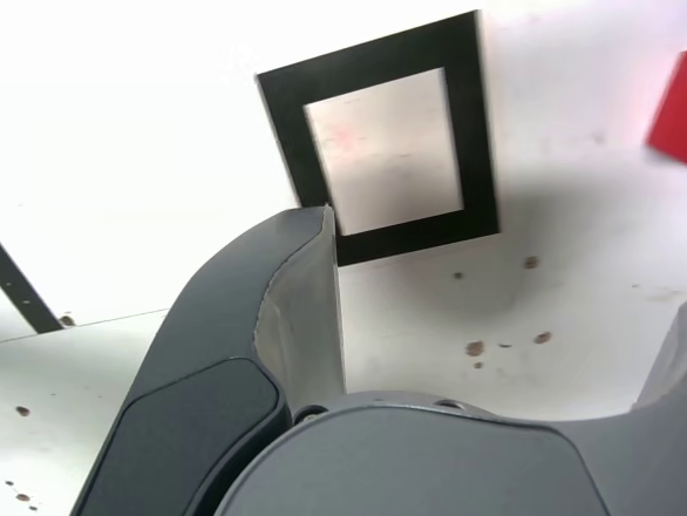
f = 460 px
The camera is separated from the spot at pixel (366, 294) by 261 mm.
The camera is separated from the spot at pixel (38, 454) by 348 mm.
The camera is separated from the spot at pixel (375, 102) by 206 mm.
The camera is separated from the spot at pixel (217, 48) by 195 mm.
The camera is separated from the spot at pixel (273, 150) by 218 mm.
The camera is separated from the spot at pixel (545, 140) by 214 mm.
